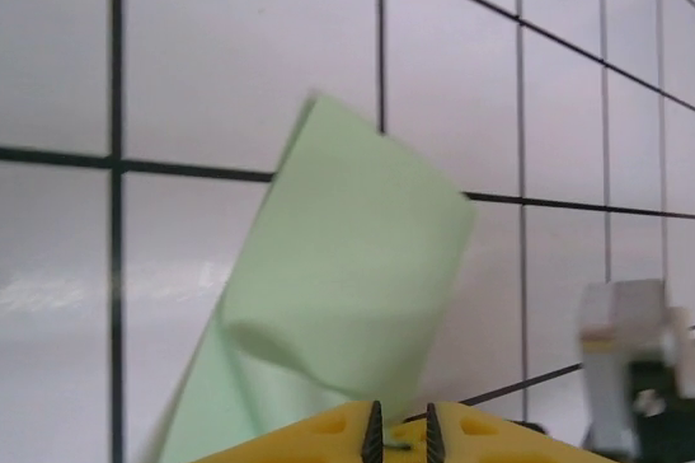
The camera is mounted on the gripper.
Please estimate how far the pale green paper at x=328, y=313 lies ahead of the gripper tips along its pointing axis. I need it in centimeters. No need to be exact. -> The pale green paper: 9 centimetres.
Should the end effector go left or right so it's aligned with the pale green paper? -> From what I can see, left.
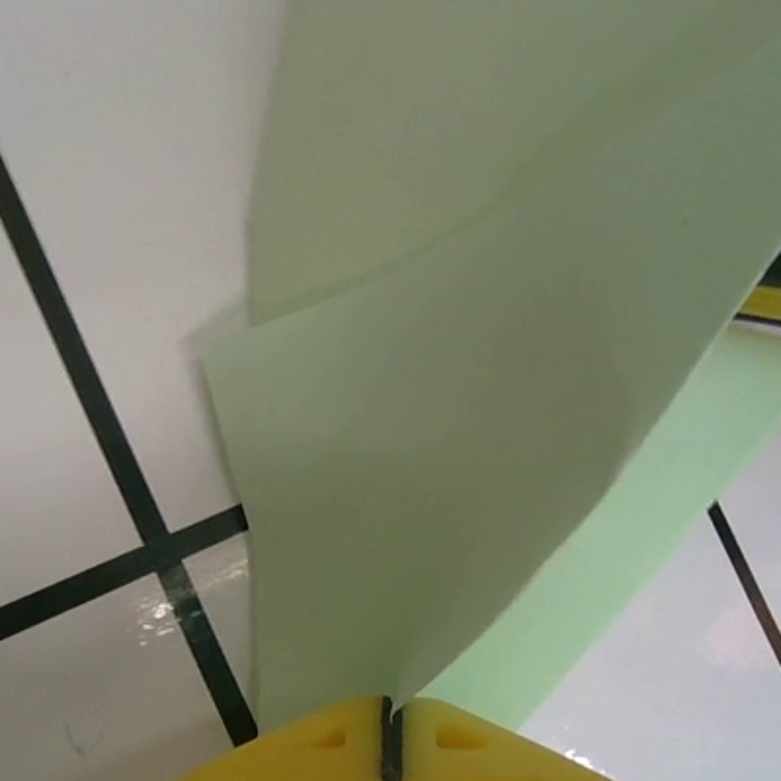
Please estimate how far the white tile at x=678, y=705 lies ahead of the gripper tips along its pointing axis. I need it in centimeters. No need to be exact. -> The white tile at x=678, y=705: 4 centimetres.
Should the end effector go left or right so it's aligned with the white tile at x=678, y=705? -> From what I can see, right.
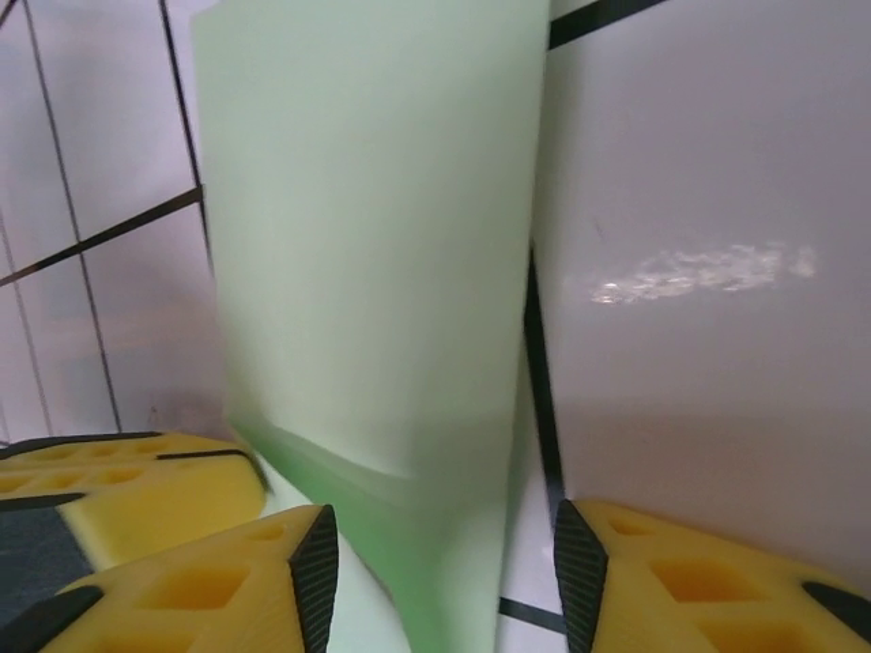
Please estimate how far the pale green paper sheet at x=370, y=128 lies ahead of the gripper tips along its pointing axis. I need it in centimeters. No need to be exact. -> The pale green paper sheet at x=370, y=128: 5 centimetres.
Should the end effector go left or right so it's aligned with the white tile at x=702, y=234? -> From what I can see, right.
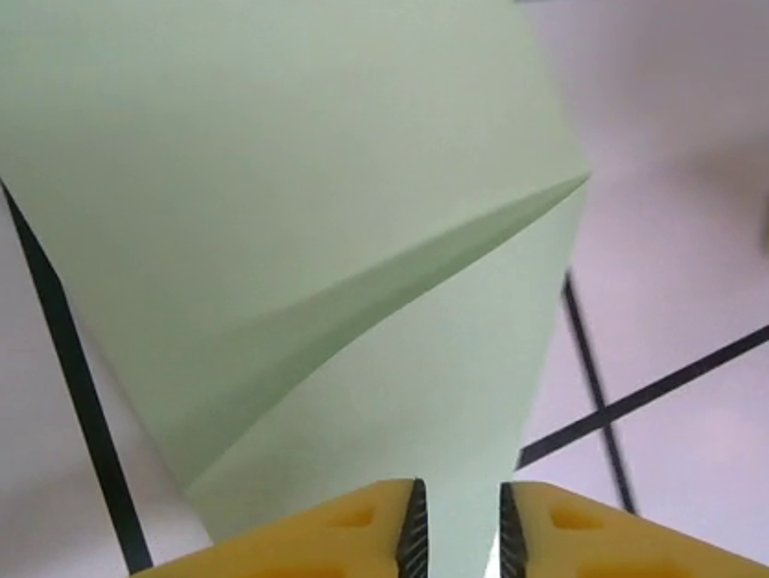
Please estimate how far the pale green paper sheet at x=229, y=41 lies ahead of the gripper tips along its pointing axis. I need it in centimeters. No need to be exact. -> The pale green paper sheet at x=229, y=41: 7 centimetres.
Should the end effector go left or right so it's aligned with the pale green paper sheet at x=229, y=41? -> From what I can see, left.
